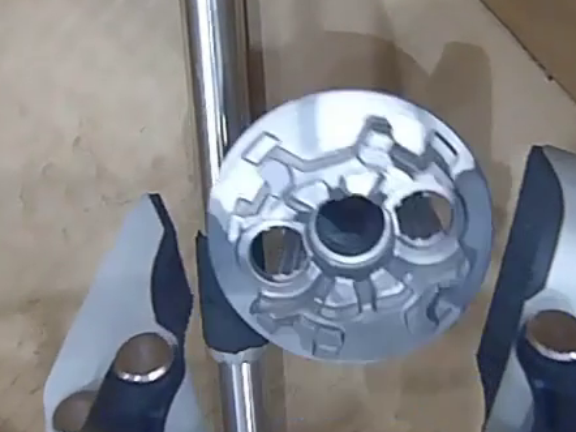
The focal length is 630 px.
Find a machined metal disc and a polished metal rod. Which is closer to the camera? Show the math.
Machined metal disc: pixel (348, 240), depth ≈ 12.9 cm
Polished metal rod: pixel (207, 0), depth ≈ 15.2 cm
Compare the depths: 12.9 < 15.2
Answer: machined metal disc
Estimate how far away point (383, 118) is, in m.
0.118
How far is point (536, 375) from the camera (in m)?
0.083
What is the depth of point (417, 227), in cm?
12.9
